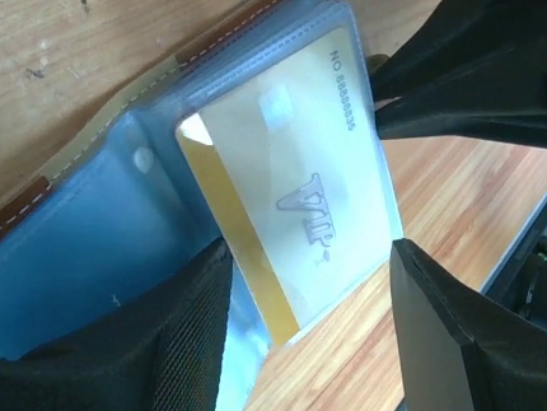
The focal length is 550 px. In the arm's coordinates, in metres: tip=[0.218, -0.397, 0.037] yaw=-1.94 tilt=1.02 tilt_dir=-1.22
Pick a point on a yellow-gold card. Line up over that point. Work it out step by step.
Yellow-gold card: at (280, 143)
Going straight down, the gripper lands at: (291, 237)
Gap right in the picture ≈ -0.005 m
Gap up in the picture ≈ 0.028 m
Picture right, in the arm's axes = (cos(yaw), sin(yaw)) = (cos(-1.94), sin(-1.94)) = (-0.361, -0.933)
Picture up, in the arm's axes = (-sin(yaw), cos(yaw)) = (0.933, -0.361)
Move = gap right × picture right + gap up × picture up = -0.005 × (-0.361, -0.933) + 0.028 × (0.933, -0.361) = (0.028, -0.005) m
Target = tip + move = (0.218, -0.397) + (0.028, -0.005) = (0.246, -0.402) m
Distance to move = √(0.028² + (-0.005)²) = 0.028 m
Lined up to begin with (within 0.02 m)? 0.028 ≥ 0.02, so no
